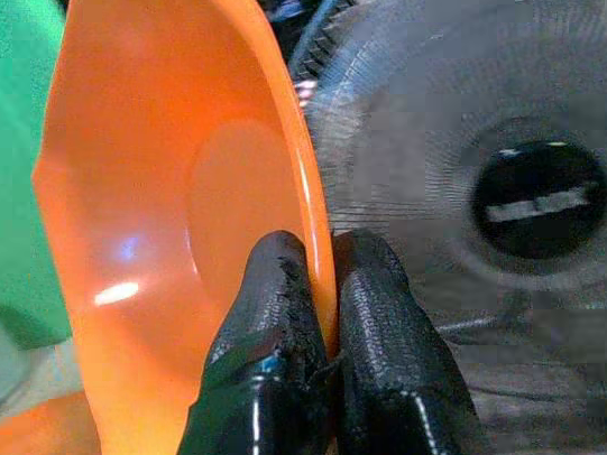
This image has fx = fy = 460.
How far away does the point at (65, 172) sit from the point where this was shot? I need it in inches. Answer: The depth is 7.9 inches.
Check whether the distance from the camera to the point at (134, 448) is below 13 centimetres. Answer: No
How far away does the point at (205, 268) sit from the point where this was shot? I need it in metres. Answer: Roughly 0.194 metres.
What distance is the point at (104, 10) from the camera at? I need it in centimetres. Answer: The camera is 13.2 centimetres from the point at (104, 10).
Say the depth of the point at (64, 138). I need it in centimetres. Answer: I'd estimate 19.2 centimetres.
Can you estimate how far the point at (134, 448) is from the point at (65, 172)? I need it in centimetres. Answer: I'd say 12.5 centimetres.
